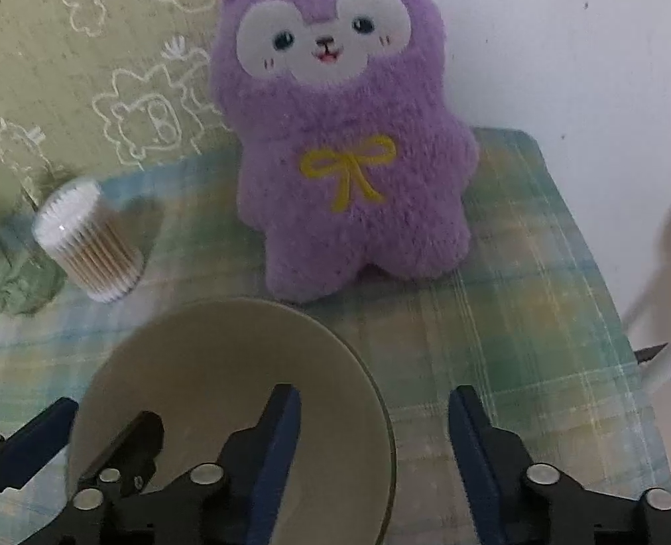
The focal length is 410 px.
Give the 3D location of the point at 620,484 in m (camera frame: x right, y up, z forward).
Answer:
(0.132, -0.099, 0.138)

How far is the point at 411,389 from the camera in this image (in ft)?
0.626

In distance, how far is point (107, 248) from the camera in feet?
0.792

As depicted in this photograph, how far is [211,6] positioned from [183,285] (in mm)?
197

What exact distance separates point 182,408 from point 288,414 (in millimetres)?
75

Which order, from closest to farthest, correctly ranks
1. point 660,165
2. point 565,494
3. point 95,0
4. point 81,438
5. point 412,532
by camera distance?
point 565,494
point 81,438
point 412,532
point 95,0
point 660,165

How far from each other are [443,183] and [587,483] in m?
0.163

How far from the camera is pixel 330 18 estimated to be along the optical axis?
0.575ft

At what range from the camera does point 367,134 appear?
18.2 centimetres

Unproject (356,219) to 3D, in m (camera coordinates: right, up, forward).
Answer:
(0.010, 0.025, 0.192)

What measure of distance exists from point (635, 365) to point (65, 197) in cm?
36.2

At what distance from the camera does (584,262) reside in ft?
0.707

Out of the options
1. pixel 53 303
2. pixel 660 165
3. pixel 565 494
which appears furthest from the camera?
pixel 660 165

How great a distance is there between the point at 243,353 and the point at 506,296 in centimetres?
14.5

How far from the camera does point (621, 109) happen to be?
0.954ft

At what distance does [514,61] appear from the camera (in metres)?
0.270

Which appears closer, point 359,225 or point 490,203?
point 359,225

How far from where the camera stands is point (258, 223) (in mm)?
217

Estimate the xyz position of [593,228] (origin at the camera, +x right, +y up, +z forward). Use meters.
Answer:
(0.309, 0.057, 0.421)

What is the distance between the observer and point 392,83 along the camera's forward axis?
17.9 cm

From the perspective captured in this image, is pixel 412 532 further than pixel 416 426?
No

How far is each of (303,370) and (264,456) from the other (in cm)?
6.0

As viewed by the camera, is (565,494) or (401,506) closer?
(565,494)
